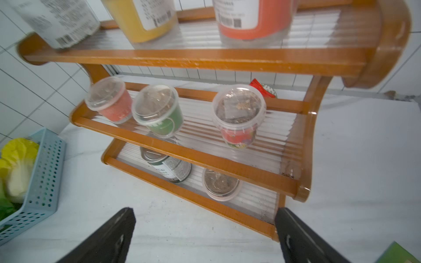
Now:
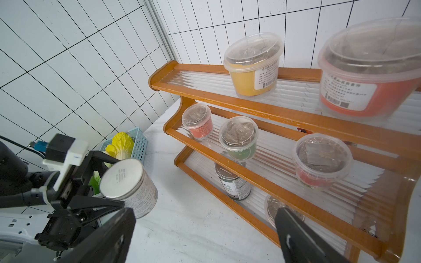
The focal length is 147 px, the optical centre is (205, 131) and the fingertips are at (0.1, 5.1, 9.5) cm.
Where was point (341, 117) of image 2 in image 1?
[240, 46]
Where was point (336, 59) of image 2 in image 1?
out of view
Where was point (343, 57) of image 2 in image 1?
out of view
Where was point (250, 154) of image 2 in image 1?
[174, 126]
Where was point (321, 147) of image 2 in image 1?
[238, 100]
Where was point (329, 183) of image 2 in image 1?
[249, 135]
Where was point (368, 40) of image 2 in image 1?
out of view
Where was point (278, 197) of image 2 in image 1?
[207, 166]
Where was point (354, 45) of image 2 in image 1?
out of view
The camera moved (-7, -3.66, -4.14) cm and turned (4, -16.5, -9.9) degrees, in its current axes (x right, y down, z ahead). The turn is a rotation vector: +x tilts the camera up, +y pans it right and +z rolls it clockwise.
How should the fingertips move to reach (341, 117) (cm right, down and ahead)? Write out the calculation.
Match in image 1: (240, 46)
Lens distortion: small
Corrected for the turn = (240, 46) rotated by (-4, 16.5, 9.9) degrees = (302, 61)
Shift in y = 61 − 117 = -56 px
Pixels from centre = 61 − 131 = -70 px
Depth = (focal length × move down − pixels from centre × move ahead) / shift = (147 × (-3.66) − (-70) × (-4.14)) / (-56) = (-538.02 − 289.8) / (-56) = -827.82 / (-56) = 14.8 cm
Right of the camera = (x − centre x) × depth / focal length = (341 − 205) × 14.8 / 147 = 13.7 cm
Down from the camera = (y − centre y) × depth / focal length = (117 − 131) × 14.8 / 147 = -1.4 cm
Offset = (right, down, depth) − fingertips = (13.7, -1.4, 14.8) − (0.1, 5.1, 9.5) = (13.6, -6.5, 5.3) cm
Is that point where the fingertips would close? no
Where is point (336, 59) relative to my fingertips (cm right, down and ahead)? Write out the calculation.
Match in image 1: out of view, so can't triangulate
Depth by eye ≈ 13.1 cm
Right of the camera ≈ 11.7 cm
Down from the camera ≈ -6.0 cm
Offset = (right, down, depth) − fingertips = (11.7, -6.0, 13.1) − (0.1, 5.1, 9.5) = (11.6, -11.1, 3.6) cm
Is that point where the fingertips would close? no
